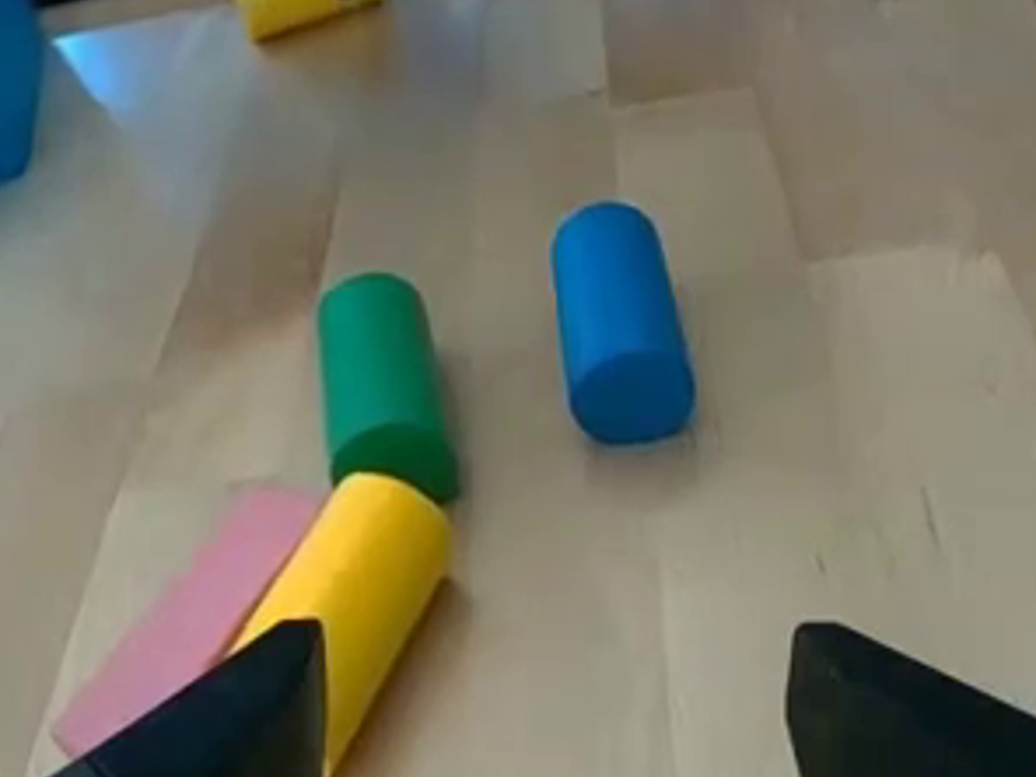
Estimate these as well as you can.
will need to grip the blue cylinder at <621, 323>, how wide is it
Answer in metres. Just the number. 0.029
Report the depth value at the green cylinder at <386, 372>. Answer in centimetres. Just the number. 27.2
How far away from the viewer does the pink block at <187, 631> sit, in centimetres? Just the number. 24.8
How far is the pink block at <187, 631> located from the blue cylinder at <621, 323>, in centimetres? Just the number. 12.0
